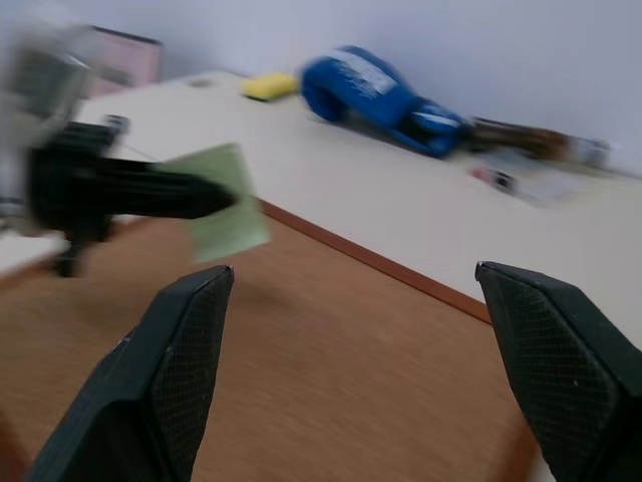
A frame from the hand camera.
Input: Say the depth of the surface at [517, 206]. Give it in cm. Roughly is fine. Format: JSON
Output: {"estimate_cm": 45}
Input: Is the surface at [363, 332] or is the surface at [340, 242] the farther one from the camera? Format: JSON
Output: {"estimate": "surface at [340, 242]"}
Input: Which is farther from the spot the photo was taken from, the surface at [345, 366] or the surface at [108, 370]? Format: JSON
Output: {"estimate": "surface at [345, 366]"}
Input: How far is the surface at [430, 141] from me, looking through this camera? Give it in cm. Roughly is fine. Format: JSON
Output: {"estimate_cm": 56}
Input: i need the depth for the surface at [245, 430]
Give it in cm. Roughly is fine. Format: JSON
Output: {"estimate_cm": 22}
